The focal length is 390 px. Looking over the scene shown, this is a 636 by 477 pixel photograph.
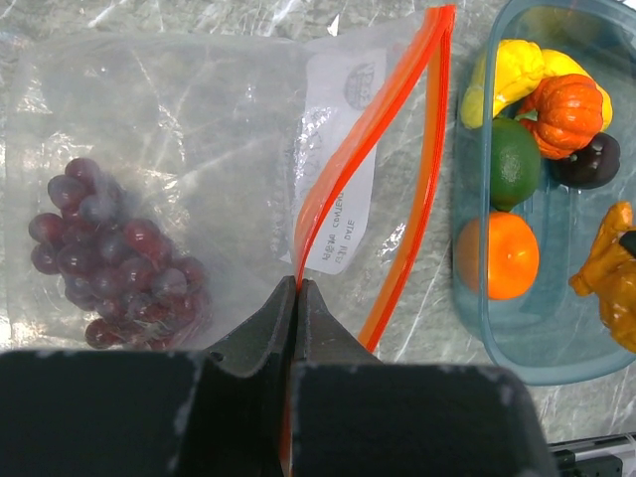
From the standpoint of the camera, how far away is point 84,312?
0.29 metres

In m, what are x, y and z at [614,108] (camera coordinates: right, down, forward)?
(0.377, -0.167, 0.486)

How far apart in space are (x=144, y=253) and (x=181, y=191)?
66 millimetres

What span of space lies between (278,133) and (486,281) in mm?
218

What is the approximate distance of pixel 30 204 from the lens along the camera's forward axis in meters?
0.28

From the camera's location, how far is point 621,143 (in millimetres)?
495

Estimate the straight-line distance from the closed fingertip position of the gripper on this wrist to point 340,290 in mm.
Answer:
220

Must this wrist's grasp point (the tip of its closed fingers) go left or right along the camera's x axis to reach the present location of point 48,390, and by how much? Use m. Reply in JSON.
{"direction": "left", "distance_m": 0.016}

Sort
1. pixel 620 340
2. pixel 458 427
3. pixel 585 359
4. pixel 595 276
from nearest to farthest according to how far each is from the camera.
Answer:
pixel 458 427
pixel 620 340
pixel 595 276
pixel 585 359

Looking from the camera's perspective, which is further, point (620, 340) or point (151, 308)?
point (620, 340)

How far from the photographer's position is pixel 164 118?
304 millimetres

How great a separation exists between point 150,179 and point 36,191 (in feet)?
0.25

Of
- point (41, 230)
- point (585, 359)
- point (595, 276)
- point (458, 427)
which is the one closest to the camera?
point (458, 427)

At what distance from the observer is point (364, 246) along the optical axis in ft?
1.22

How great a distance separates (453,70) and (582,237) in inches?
10.54

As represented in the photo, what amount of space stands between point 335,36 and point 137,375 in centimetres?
37.5

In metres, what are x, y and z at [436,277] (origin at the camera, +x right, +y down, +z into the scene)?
(0.125, 0.038, 0.403)

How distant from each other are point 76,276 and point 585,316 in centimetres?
55.7

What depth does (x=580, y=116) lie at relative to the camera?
1.153 ft

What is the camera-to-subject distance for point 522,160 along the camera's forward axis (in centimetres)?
35.3

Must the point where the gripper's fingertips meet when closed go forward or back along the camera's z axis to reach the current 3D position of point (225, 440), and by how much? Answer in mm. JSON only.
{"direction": "back", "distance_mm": 102}

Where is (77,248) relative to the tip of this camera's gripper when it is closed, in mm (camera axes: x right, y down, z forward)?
(-154, -12, 109)

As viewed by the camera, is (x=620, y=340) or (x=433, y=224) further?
(x=433, y=224)

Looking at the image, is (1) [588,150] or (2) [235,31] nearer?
(2) [235,31]

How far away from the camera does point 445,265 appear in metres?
0.41

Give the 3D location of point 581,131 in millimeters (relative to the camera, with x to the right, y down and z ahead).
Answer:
(245, -101, 355)

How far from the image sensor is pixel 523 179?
358mm
